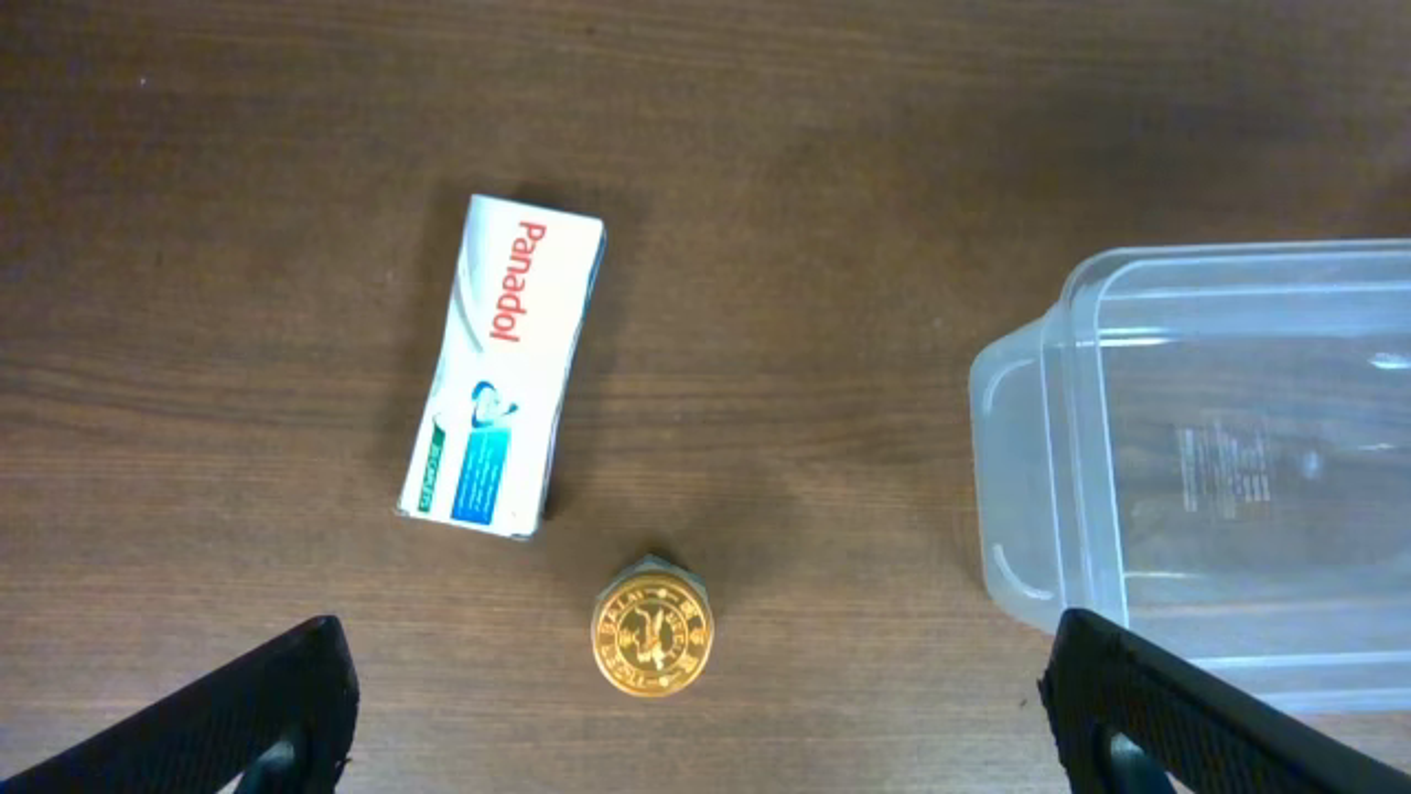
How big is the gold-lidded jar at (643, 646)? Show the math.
Real size ≈ 4.3 cm
Edge pixels: (622, 690), (682, 569)
Apparent size = √((682 − 622)² + (690 − 569)²) = 135 px
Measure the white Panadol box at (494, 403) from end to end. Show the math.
Real size ≈ 12.0 cm
Edge pixels: (465, 526), (541, 209)
Apparent size = √((541 − 465)² + (526 − 209)²) = 326 px
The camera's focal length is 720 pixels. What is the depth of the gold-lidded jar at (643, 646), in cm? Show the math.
Depth = focal length × real size ÷ apparent size = 720 × 4.3 ÷ 135 = 22.9 cm
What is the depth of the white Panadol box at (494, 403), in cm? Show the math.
Depth = focal length × real size ÷ apparent size = 720 × 12.0 ÷ 326 = 26.5 cm
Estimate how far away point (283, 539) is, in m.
0.276
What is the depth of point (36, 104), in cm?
29.2
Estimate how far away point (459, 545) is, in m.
0.281
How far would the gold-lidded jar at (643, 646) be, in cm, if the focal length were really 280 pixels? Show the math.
Depth = focal length × real size ÷ apparent size = 280 × 4.3 ÷ 135 = 8.9 cm
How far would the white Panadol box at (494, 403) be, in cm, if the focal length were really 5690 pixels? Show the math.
Depth = focal length × real size ÷ apparent size = 5690 × 12.0 ÷ 326 = 209.4 cm
